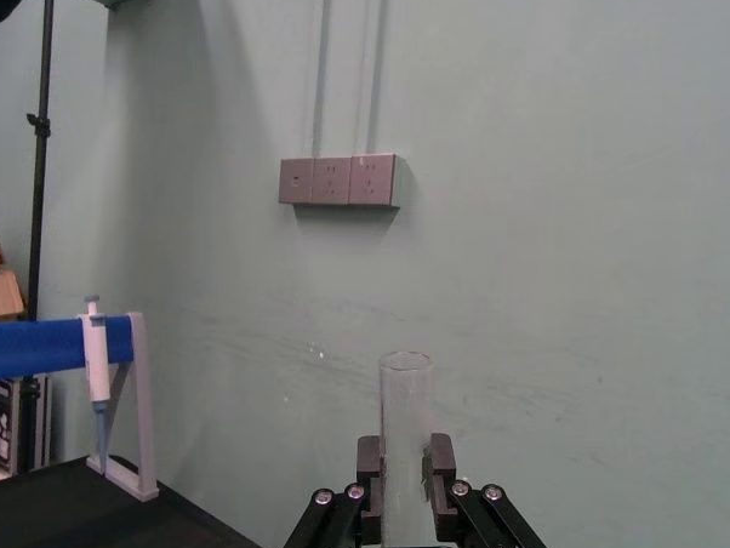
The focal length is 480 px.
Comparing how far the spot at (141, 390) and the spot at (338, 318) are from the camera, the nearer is the spot at (141, 390).
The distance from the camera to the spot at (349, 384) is 900mm.
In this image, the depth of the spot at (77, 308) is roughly 1529mm.
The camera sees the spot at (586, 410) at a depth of 658mm.
